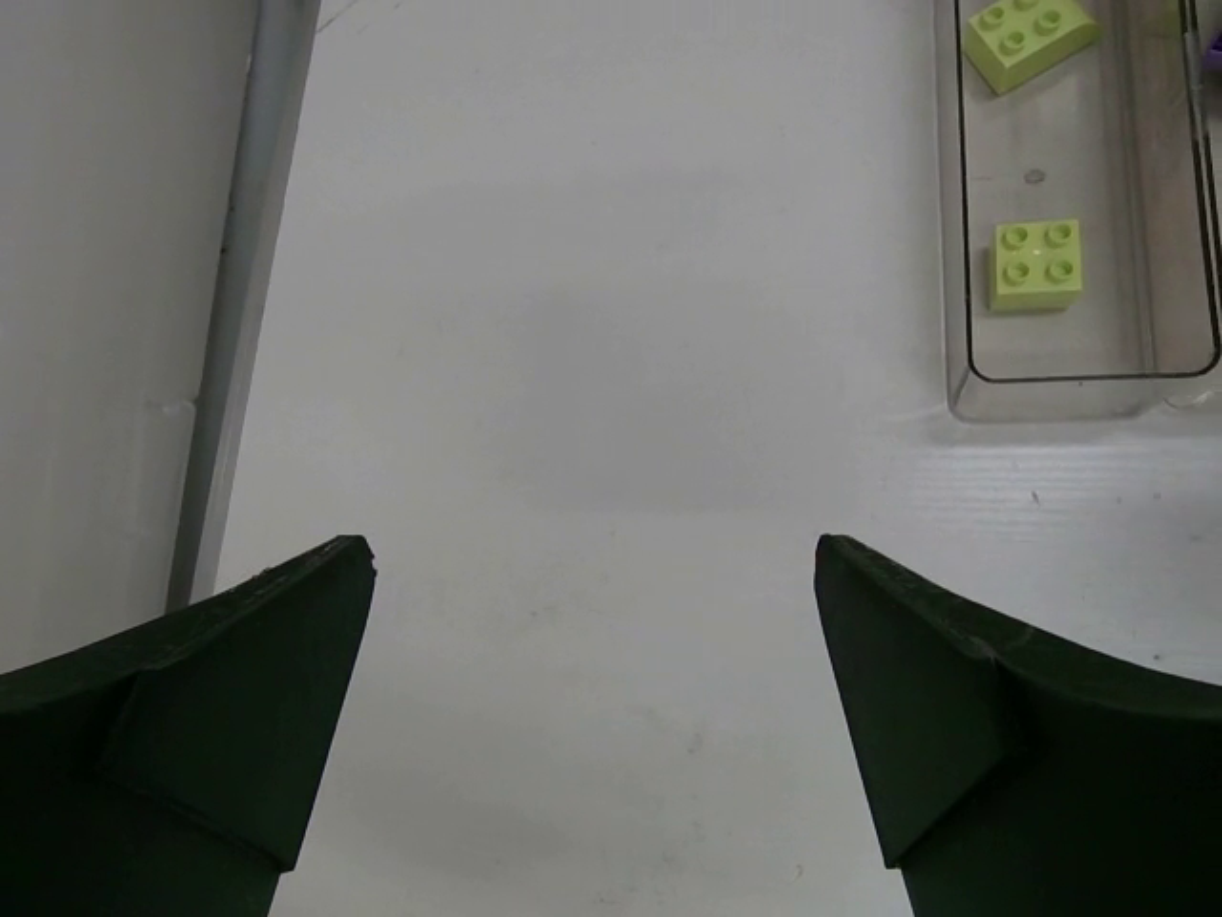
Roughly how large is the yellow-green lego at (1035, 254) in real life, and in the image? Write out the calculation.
Real size ~ 3.6 cm
Endpoints: (1035, 222), (1035, 310)
Apparent size = 310 - 222 = 88 px
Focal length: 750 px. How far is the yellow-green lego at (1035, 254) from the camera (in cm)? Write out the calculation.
Depth = focal length * real size / apparent size = 750 * 3.6 / 88 = 30.7 cm
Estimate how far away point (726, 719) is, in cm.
32.7
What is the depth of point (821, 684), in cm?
31.8
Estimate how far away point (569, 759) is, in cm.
34.3
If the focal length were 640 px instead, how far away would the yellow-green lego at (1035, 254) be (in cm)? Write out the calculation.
Depth = focal length * real size / apparent size = 640 * 3.6 / 88 = 26.2 cm
